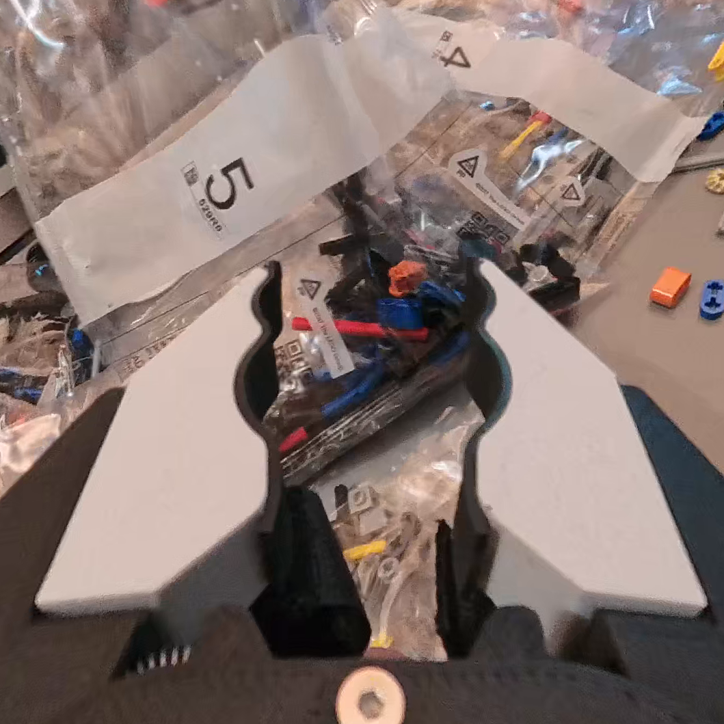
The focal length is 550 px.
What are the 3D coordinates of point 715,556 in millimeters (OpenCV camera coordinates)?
(42, 23, 66)

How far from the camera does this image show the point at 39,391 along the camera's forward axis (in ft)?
0.917

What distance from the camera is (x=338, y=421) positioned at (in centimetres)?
19.9

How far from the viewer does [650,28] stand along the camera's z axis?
0.916 feet

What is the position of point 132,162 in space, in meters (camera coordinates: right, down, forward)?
(-0.080, -0.071, 0.190)

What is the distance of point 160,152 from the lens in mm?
186

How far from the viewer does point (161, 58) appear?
6.96 inches

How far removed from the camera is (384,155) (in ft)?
0.620

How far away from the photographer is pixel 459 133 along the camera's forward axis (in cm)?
20.1

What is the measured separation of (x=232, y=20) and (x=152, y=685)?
0.564 feet

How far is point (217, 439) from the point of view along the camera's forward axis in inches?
3.28

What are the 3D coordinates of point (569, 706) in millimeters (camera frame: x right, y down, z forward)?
(19, 30, 51)

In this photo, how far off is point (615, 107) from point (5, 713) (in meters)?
0.275

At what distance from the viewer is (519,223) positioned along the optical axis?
0.203 meters
